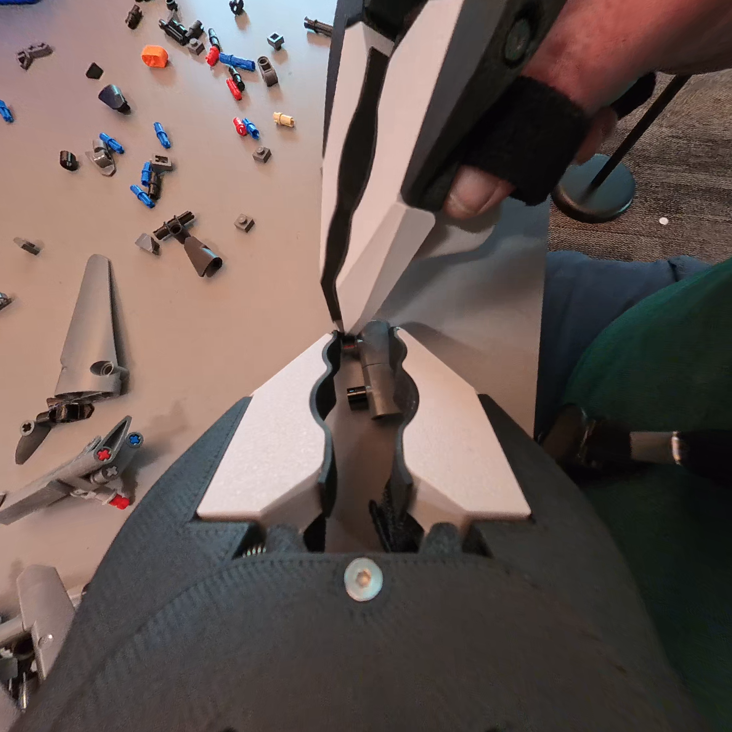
Need depth of point (x=110, y=519) from the camera. Use cm. Round it.
14 centimeters
Say which is nearer to the lens: the short black pin at pixel (x=356, y=396) or point (x=380, y=199).
point (x=380, y=199)
Point (x=175, y=146) or point (x=30, y=492): which one is farther away from the camera?
point (x=175, y=146)
What's the depth of point (x=287, y=158) in this frame, in cm? Round it.
18 centimeters
Can you tell if point (x=312, y=432) is more than 10 centimeters away from the camera? Answer yes or no.
no
Please tell me the depth of point (x=700, y=313) as seen from the camera. Use cm. Round it.
12 centimeters
Let me check the distance from the short black pin at pixel (x=356, y=396) to point (x=312, y=432). Use cm. Round it.
6 centimeters
